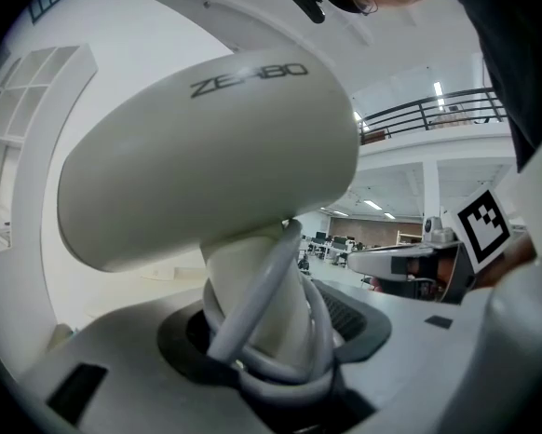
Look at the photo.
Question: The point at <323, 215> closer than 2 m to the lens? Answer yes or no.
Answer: No

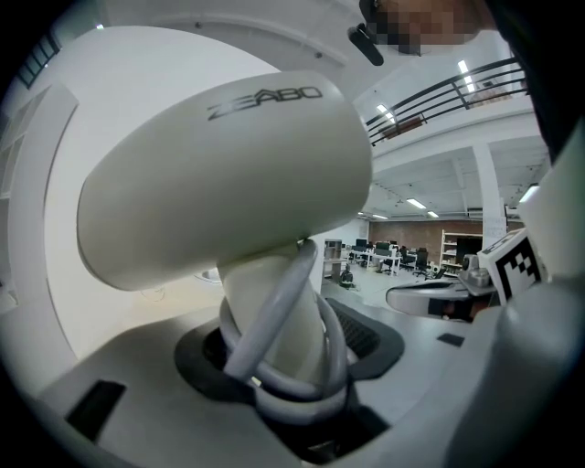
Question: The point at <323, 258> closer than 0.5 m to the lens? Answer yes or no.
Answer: No

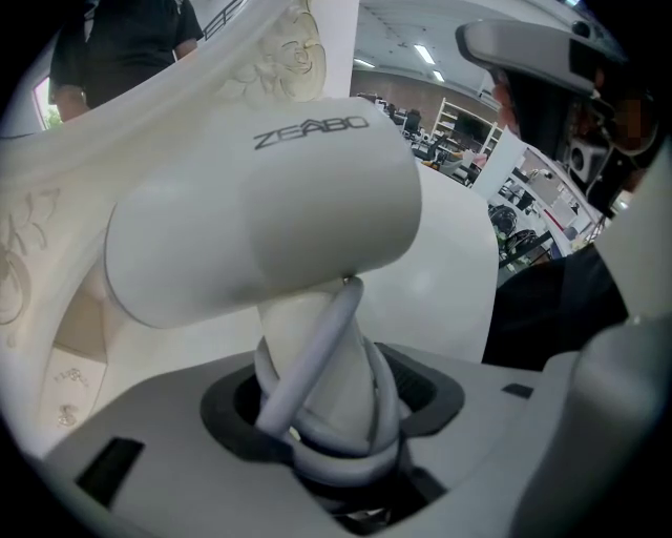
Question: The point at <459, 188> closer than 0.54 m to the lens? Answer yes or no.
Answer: Yes

